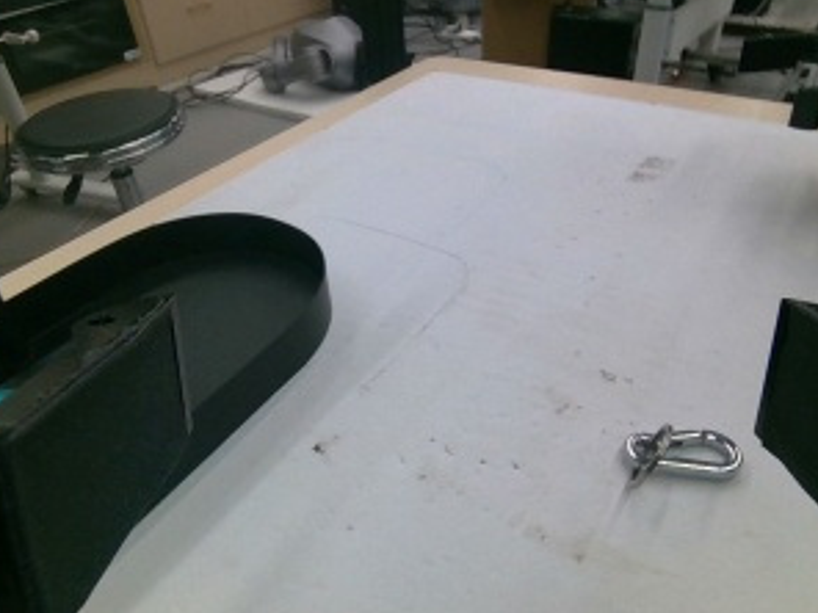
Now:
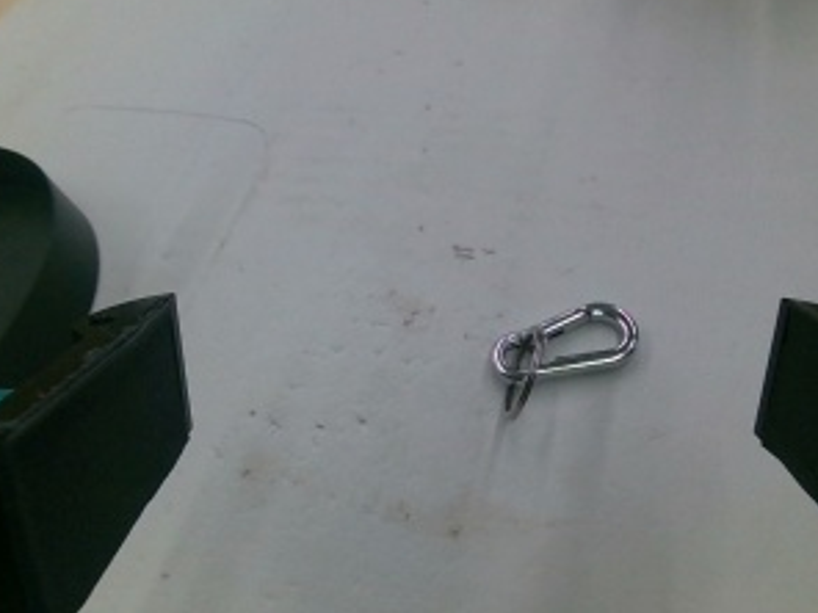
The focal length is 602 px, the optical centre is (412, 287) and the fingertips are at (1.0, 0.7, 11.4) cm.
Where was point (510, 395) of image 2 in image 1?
[635, 474]
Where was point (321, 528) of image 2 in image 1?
[474, 528]
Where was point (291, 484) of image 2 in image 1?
[455, 493]
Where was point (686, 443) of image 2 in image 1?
[775, 546]
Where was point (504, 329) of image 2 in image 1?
[634, 432]
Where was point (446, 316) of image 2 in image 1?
[590, 414]
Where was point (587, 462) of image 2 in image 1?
[690, 538]
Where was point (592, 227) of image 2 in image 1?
[712, 382]
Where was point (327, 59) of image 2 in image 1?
[519, 230]
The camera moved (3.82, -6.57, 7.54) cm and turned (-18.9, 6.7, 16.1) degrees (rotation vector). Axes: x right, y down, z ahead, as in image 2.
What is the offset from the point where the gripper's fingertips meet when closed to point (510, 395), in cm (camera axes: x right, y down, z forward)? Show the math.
Match in image 1: (635, 474)
Lens distortion: small
Corrected for the turn = (635, 474) rotated by (18.9, -6.7, -16.1) degrees = (566, 215)
Parallax in y = 215 − 395 = -180 px
Pixels from centre = 215 − 287 = -72 px
Depth = (focal length × move down − pixels from centre × move ahead) ÷ parallax = (602 × (-6.57) − (-72) × 7.54) ÷ (-180) = (-3955.14 − (-542.88)) ÷ (-180) = -3412.26 ÷ (-180) = 19.0 cm
Right of the camera = (x − centre x) × depth ÷ focal length = (510 − 412) × 19.0 ÷ 602 = 3.1 cm
Down from the camera = (y − centre y) × depth ÷ focal length = (395 − 287) × 19.0 ÷ 602 = 3.4 cm
From the fingertips = (right, down, depth) − fingertips = (3.1, 3.4, 19.0) − (1.0, 0.7, 11.4) = (2.1, 2.7, 7.6) cm
Between the fingers? no
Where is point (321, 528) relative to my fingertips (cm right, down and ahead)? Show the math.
Match in image 1: (474, 528)
Lens distortion: small
Corrected for the turn = (474, 528) rotated by (18.9, -6.7, -16.1) degrees = (435, 304)
Parallax in y = 304 − 528 = -224 px
Pixels from centre = 304 − 287 = 17 px
Depth = (focal length × move down − pixels from centre × move ahead) ÷ parallax = (602 × (-6.57) − 17 × 7.54) ÷ (-224) = (-3955.14 − 128.18) ÷ (-224) = -4083.32 ÷ (-224) = 18.2 cm
Right of the camera = (x − centre x) × depth ÷ focal length = (321 − 412) × 18.2 ÷ 602 = -2.8 cm
Down from the camera = (y − centre y) × depth ÷ focal length = (528 − 287) × 18.2 ÷ 602 = 7.3 cm
From the fingertips = (right, down, depth) − fingertips = (-2.8, 7.3, 18.2) − (1.0, 0.7, 11.4) = (-3.8, 6.6, 6.8) cm
Between the fingers? no
